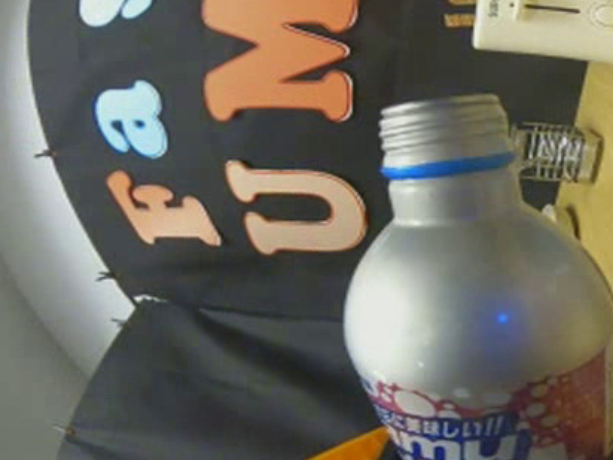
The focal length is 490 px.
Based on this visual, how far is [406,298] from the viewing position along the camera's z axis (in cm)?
9.5

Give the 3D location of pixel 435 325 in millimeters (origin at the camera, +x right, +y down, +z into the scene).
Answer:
(24, 21, 90)

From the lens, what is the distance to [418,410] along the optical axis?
3.77 inches

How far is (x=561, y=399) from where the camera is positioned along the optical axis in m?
0.086

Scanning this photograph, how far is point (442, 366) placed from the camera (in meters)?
0.089

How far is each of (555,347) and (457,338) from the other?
0.020 meters

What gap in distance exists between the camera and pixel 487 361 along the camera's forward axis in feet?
0.281

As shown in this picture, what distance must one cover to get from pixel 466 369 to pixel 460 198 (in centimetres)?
3.9

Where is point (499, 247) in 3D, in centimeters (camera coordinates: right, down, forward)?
(3.8, 0.4, 9.1)

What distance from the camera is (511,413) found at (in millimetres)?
87

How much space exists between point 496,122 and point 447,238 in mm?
30

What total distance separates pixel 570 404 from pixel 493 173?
0.060 metres

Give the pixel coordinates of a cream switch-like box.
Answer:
(561, 11)

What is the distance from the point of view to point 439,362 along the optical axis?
0.293ft

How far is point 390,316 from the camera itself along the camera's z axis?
0.097 m

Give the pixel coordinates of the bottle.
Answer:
[485,343]
